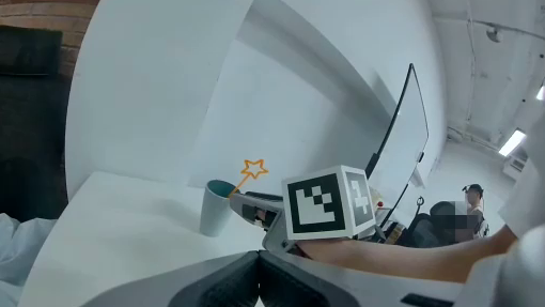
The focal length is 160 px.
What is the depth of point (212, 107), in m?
0.608
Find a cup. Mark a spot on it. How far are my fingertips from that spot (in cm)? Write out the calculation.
Where the fingertips would meet: at (264, 248), depth: about 11.0 cm
Cup: at (215, 213), depth: about 32.6 cm
Forward = object depth - fingertip depth = 32.6 - 11.0 = 21.6 cm
Right of the fingertips: about -8.8 cm
Down from the fingertips: about 2.8 cm
Distance = sqrt(forward^2 + right^2 + down^2) = sqrt(21.6^2 + (-8.8)^2 + 2.8^2) = 23.5 cm
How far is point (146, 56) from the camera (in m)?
0.316
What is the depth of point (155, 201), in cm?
38.5
